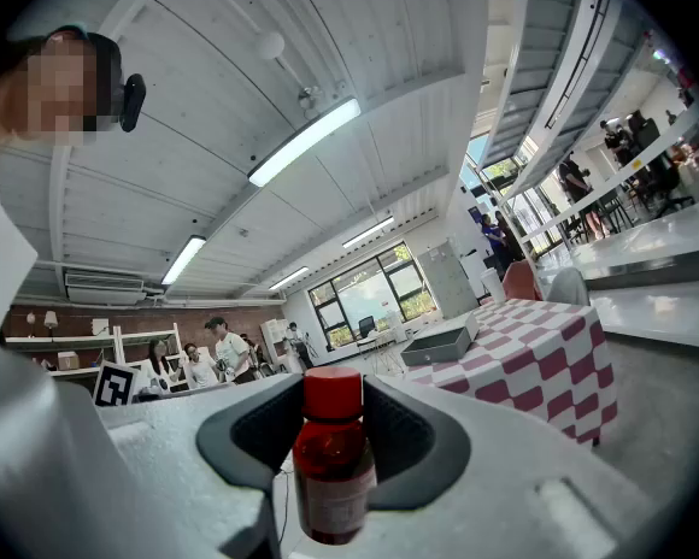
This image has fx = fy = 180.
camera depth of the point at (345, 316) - 4988mm
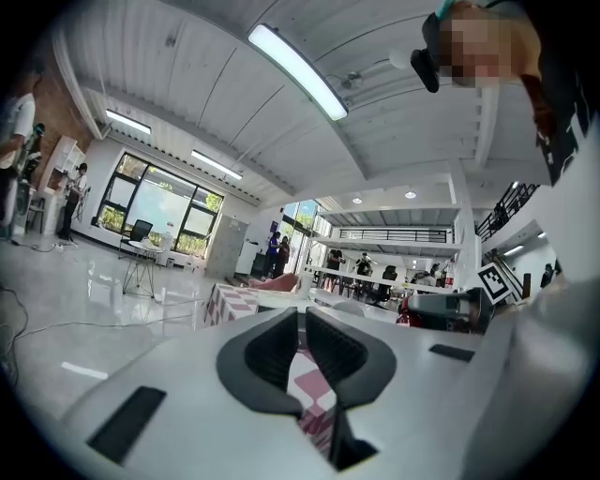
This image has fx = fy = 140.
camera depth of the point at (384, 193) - 6725mm
